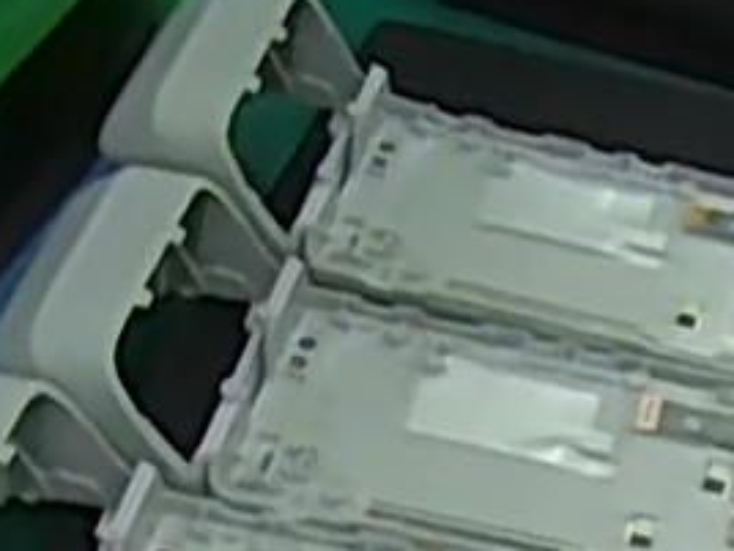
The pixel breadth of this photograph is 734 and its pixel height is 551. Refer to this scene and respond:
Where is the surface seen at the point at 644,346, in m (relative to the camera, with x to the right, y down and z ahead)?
(0.078, 0.020, 0.546)

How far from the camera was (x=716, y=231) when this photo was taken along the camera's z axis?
57.7cm

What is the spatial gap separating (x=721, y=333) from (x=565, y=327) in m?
0.045

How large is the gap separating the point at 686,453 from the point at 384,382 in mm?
84

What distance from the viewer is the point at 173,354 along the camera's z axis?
573 millimetres

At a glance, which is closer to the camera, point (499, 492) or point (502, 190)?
point (499, 492)

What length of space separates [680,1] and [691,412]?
0.521ft

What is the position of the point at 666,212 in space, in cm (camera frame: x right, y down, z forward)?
(9.0, -1.9, 58.1)

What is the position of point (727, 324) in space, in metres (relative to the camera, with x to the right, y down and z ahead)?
(0.103, 0.014, 0.554)

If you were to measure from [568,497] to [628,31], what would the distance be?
7.46 inches

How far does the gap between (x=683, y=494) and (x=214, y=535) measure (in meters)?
0.123

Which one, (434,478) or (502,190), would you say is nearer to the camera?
(434,478)

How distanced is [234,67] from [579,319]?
11.9cm

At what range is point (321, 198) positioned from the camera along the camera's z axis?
21.92 inches

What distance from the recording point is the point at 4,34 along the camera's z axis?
508 millimetres

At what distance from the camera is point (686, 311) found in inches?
21.80

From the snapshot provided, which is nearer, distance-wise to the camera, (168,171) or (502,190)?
(168,171)

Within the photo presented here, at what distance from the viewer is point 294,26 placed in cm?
58.8

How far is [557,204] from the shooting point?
583mm

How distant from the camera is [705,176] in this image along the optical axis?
1.930 feet

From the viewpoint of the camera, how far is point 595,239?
0.576 meters
